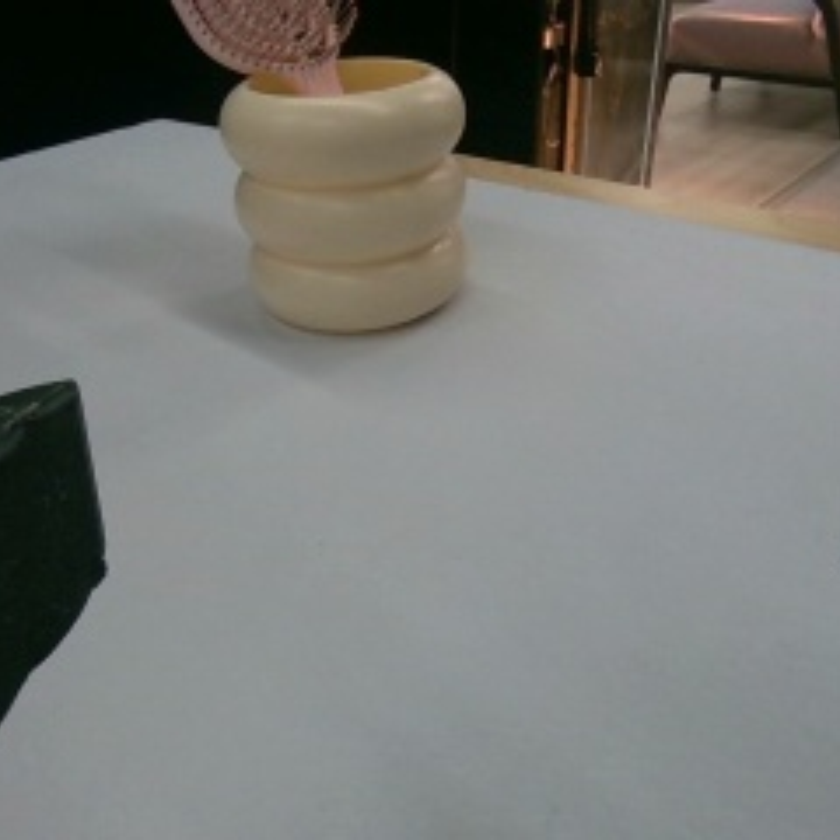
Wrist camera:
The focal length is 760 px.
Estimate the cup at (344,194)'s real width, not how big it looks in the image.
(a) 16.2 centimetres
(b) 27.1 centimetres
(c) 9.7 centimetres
(c) 9.7 centimetres

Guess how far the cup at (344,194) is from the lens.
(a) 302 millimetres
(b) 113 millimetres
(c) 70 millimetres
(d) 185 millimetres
(a) 302 millimetres

